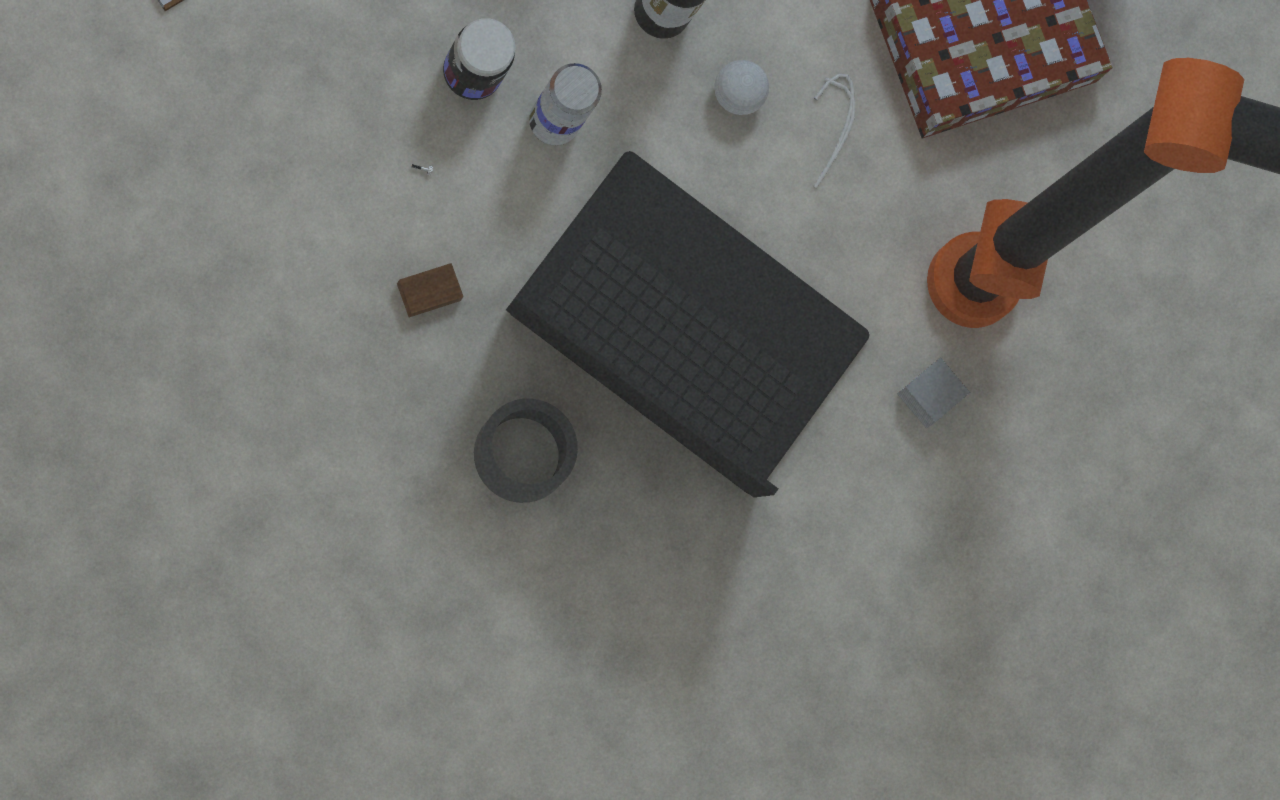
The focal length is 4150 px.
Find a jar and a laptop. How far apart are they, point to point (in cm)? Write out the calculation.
Jar: pixel (479, 59), depth ≈ 416.7 cm
Laptop: pixel (689, 323), depth ≈ 425.1 cm
Gap across the image ≈ 33.8 cm
Depth gap = 425.1 - 416.7 = 8.4 cm
Straight-line distance = √(gap across the image² + depth gap²) = √(33.8² + 8.4²) = 34.8 cm
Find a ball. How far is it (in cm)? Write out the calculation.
Pixel: (741, 87)
Opposite edges: (714, 87), (768, 87)
Size in pixels = 768 - 714 = 54 px
Physical size ≈ 5.6 cm
Distance = focal length × physical size / size in pixels = 4150 × 5.6 / 54 = 430.4 cm
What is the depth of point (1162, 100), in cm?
363.6
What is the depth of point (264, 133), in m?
4.216
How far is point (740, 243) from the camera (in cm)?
427.8
